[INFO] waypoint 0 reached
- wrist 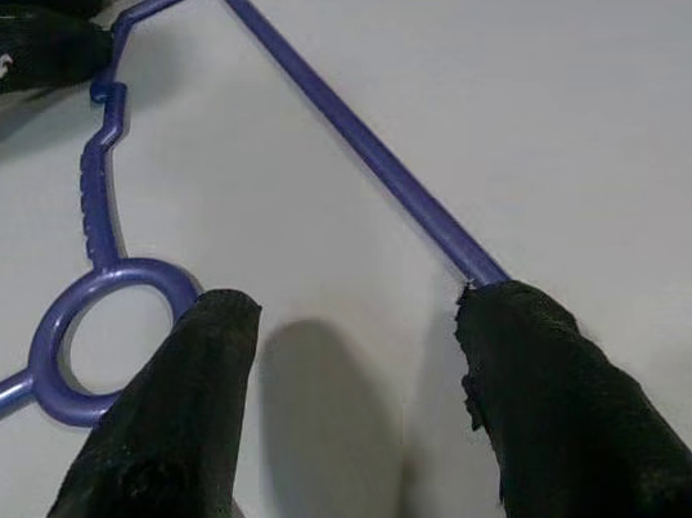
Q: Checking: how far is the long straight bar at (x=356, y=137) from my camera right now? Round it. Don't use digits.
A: six inches
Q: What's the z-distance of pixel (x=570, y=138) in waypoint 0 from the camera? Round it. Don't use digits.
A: six inches
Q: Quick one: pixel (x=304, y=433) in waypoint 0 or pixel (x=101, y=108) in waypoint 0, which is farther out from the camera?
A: pixel (x=101, y=108) in waypoint 0
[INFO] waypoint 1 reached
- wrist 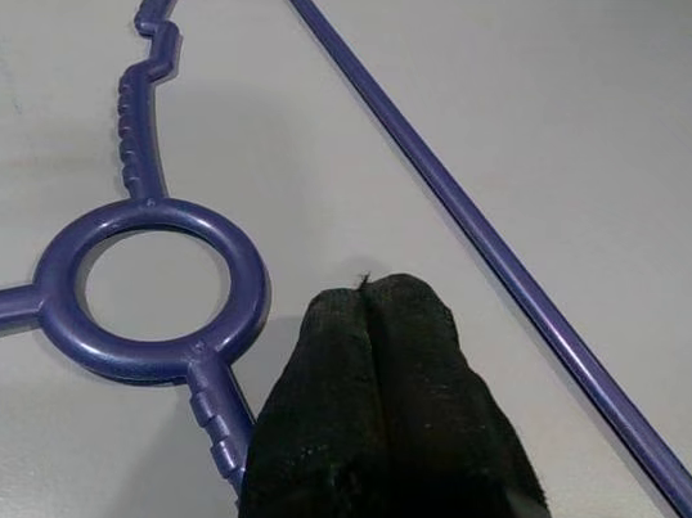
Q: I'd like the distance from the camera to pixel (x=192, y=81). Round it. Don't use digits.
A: six inches
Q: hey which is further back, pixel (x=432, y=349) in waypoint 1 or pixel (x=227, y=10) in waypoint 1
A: pixel (x=227, y=10) in waypoint 1
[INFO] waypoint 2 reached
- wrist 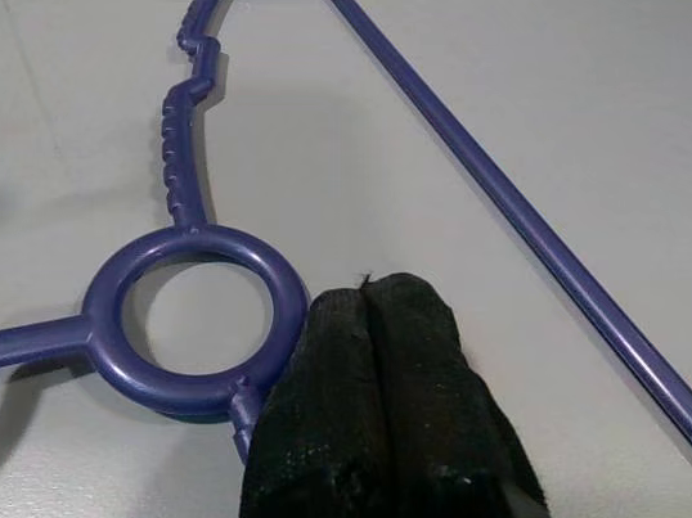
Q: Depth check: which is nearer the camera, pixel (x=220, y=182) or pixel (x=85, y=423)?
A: pixel (x=85, y=423)
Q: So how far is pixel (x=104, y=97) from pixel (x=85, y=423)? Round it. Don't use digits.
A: four inches
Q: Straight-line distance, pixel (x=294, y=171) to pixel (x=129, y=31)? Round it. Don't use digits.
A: four inches
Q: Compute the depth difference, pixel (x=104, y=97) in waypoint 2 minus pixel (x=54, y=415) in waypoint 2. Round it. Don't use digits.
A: two inches
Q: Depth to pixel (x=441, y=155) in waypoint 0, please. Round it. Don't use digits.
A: six inches
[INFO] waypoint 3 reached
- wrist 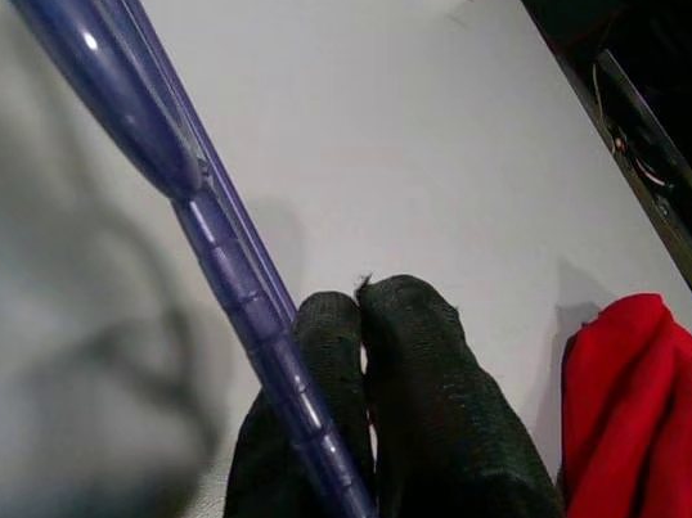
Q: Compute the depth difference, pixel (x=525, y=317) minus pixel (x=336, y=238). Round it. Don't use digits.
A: three inches
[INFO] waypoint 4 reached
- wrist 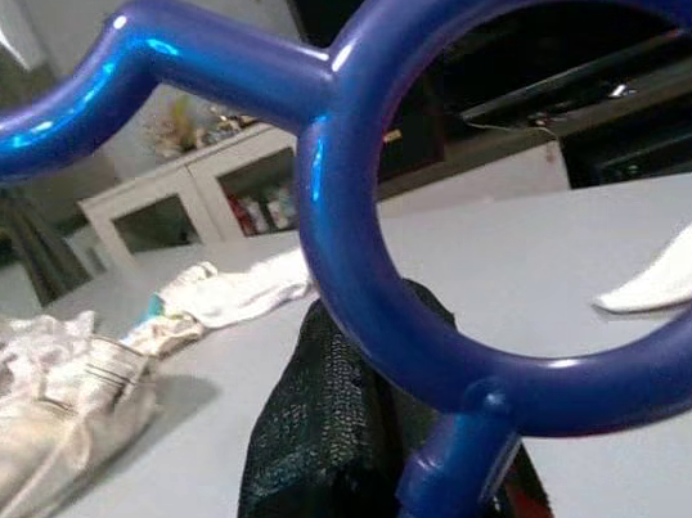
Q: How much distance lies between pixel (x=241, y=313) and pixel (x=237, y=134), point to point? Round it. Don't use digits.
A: thirty-three inches
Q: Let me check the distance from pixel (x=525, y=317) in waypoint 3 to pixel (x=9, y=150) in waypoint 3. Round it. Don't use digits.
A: eight inches
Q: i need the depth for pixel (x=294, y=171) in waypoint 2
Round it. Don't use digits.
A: six inches
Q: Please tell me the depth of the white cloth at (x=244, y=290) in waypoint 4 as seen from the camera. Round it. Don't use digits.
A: twenty-nine inches
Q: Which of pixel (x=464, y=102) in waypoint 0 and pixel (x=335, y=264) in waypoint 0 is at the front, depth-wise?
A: pixel (x=335, y=264) in waypoint 0
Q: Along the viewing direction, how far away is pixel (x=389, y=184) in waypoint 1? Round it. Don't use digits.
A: six inches
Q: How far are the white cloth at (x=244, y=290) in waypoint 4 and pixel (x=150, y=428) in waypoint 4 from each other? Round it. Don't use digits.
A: ten inches
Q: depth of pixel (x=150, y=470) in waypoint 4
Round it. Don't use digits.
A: eighteen inches
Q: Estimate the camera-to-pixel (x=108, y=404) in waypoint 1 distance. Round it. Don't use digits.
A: four inches
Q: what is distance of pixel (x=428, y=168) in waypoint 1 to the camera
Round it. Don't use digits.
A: six inches
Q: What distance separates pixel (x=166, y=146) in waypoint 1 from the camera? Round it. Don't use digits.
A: five inches
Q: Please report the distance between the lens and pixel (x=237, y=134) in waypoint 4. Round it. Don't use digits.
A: fifty-six inches
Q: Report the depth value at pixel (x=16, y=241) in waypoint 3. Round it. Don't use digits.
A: four inches
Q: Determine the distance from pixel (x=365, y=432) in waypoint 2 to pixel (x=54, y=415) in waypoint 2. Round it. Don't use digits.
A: three inches
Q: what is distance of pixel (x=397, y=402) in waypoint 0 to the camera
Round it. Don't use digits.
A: four inches
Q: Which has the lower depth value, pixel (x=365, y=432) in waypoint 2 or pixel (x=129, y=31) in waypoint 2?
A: pixel (x=365, y=432) in waypoint 2
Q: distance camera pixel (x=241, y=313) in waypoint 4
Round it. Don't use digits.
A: twenty-eight inches
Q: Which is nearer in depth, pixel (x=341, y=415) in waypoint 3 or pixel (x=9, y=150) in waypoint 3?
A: pixel (x=341, y=415) in waypoint 3
